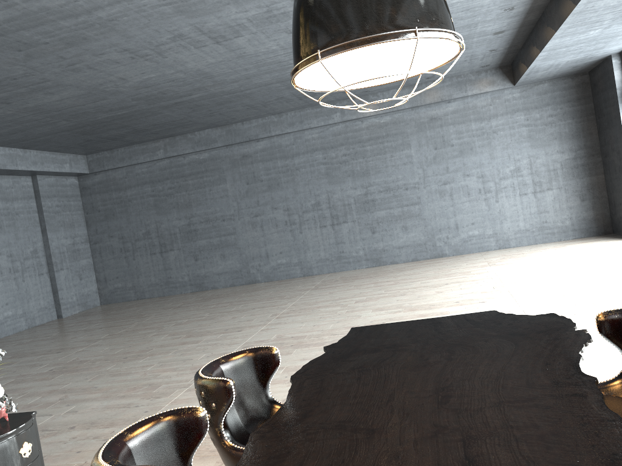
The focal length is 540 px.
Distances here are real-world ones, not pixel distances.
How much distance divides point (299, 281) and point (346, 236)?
171cm

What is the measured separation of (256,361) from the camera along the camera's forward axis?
8.44 feet

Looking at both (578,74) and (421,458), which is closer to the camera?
(421,458)

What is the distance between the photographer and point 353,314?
8.44 metres

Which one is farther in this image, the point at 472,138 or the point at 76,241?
the point at 76,241

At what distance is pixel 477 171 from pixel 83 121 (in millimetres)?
9071

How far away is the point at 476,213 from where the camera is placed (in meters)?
13.3

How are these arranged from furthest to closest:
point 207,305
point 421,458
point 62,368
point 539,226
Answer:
point 539,226, point 207,305, point 62,368, point 421,458

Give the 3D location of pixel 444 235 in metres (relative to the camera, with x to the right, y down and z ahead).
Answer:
(3.35, 0.20, 13.46)

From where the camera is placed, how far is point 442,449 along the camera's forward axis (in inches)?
64.3

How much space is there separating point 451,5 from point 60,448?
7418 millimetres

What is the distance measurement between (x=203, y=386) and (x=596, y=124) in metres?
12.9

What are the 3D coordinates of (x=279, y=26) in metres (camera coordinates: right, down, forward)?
(-0.44, -2.83, 7.56)

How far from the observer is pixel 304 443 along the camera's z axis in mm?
1841

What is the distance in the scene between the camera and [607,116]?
38.4ft

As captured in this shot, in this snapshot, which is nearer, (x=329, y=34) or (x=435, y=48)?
(x=329, y=34)

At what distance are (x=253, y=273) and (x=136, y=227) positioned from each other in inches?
145

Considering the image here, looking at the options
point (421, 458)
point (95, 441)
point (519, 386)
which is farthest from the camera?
point (95, 441)

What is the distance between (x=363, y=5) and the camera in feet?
5.42

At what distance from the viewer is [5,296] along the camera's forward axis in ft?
41.6

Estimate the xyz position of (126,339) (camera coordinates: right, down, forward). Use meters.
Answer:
(-3.28, 1.99, 9.55)

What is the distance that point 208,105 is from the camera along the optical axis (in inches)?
460

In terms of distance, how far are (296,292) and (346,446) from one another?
1009 cm
